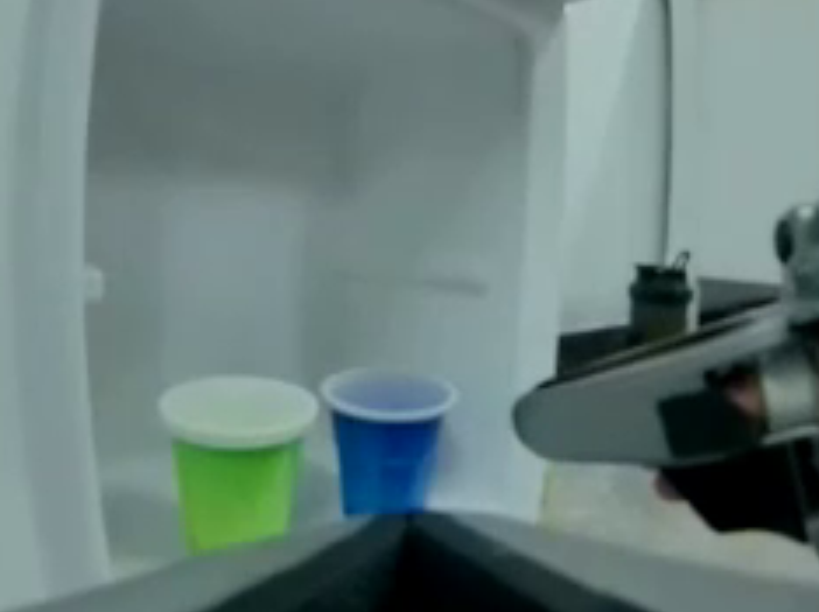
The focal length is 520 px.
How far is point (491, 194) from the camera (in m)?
0.316
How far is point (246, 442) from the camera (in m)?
0.216
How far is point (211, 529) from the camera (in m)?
0.221
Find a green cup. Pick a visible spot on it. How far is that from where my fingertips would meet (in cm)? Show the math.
Where the fingertips would meet: pixel (426, 497), depth ≈ 11.0 cm
Green cup: pixel (236, 463), depth ≈ 21.6 cm
Ahead = object depth − fingertip depth = 21.6 − 11.0 = 10.6 cm
Right of the fingertips ≈ -7.5 cm
Down from the fingertips ≈ 3.8 cm
Total distance = √(ahead² + right² + down²) = √(10.6² + (-7.5)² + 3.8²) = 13.5 cm
